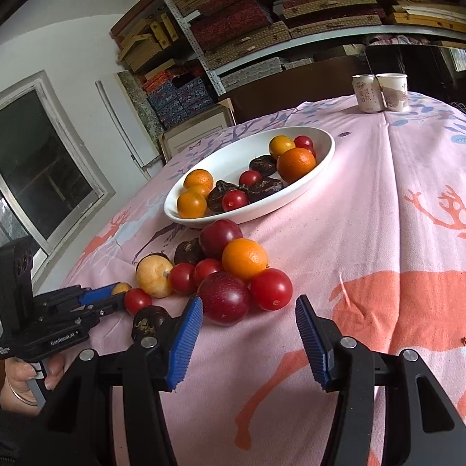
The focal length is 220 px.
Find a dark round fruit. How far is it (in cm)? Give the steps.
Position in the image: (223, 293)
Opposite edges: (200, 285), (247, 312)
Apparent size = sqrt((247 - 200)^2 + (312 - 285)^2) = 54 px
Real size ≈ 3.6 cm
Distance = focal length * real size / apparent size = 220 * 3.6 / 54 = 14.7 cm
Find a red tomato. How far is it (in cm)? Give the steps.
Position in the image: (271, 287)
Opposite edges: (261, 271), (282, 307)
Apparent size = sqrt((282 - 261)^2 + (307 - 271)^2) = 42 px
Real size ≈ 2.8 cm
Distance = focal length * real size / apparent size = 220 * 2.8 / 42 = 14.7 cm
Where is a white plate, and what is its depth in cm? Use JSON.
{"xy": [229, 161], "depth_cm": 38.7}
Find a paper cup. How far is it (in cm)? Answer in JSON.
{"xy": [392, 83], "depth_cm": 29.2}
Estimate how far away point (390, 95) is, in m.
0.317
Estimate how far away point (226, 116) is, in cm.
120.5
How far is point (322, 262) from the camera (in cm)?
16.5
